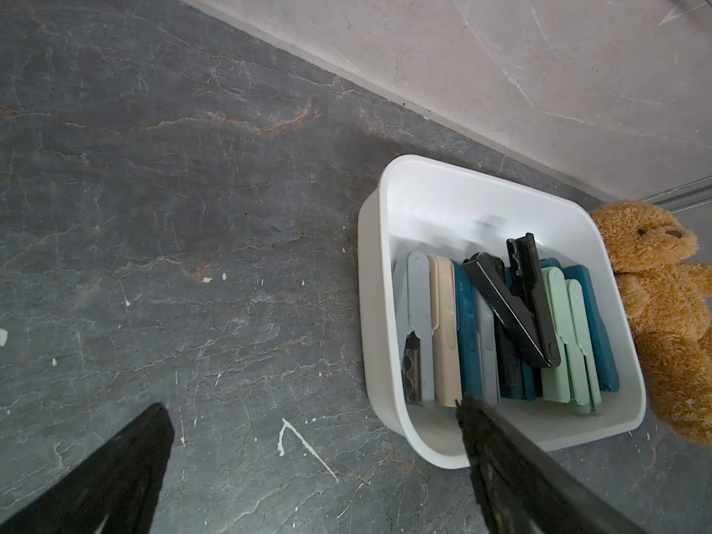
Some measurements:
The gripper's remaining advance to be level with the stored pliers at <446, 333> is 16.7 centimeters.
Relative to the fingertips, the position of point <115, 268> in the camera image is higher.
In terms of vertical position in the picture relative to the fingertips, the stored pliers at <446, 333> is further up.
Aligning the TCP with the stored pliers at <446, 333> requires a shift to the right.
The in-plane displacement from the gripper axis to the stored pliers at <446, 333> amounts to 12.6 centimeters to the right and 10.8 centimeters down.
